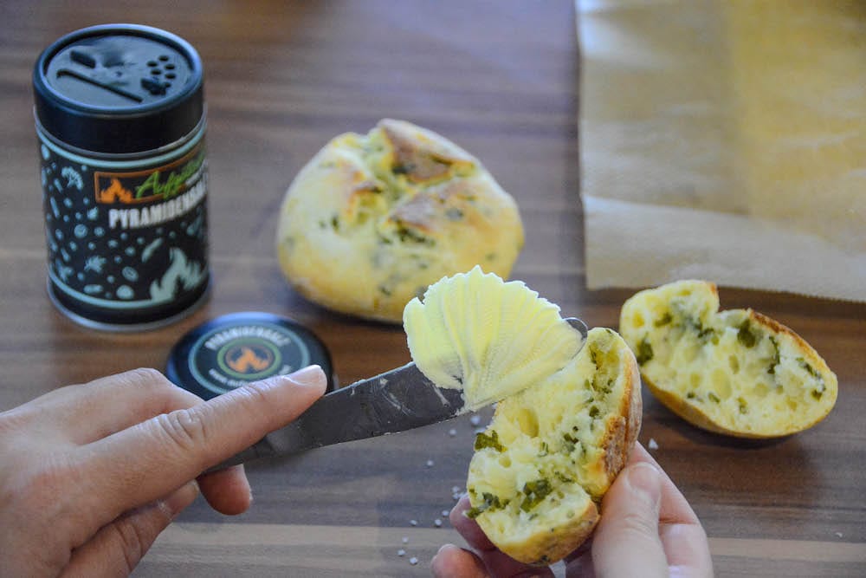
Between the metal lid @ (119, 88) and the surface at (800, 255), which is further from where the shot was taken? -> My answer is the surface at (800, 255).
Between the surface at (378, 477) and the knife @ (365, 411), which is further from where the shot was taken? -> My answer is the surface at (378, 477).
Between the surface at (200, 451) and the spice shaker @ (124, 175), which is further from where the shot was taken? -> My answer is the spice shaker @ (124, 175).
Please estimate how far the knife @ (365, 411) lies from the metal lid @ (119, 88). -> Best guess: 15.3 cm.
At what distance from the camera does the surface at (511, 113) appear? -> Estimated at 76.9 cm.
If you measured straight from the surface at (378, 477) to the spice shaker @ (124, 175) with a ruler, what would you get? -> roughly 14.1 cm
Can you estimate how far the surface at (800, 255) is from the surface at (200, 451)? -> Estimated: 30.5 cm.
